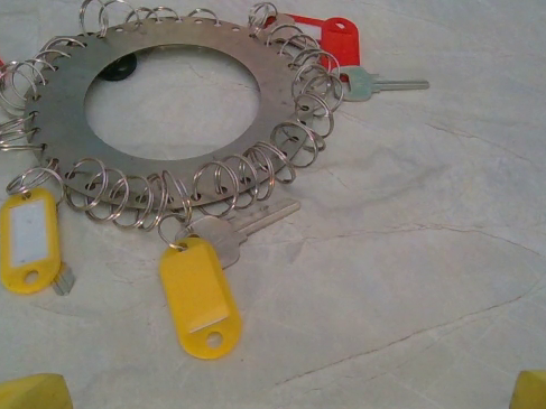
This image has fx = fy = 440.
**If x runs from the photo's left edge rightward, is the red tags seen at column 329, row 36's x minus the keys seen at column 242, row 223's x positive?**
yes

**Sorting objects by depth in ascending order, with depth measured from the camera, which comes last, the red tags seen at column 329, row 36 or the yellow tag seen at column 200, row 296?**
the red tags

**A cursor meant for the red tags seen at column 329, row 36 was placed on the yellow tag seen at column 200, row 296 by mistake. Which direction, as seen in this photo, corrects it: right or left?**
right

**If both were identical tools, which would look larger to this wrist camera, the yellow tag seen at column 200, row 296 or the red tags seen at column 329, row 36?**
the yellow tag

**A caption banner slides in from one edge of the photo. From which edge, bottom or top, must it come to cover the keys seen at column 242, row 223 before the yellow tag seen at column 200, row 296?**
top

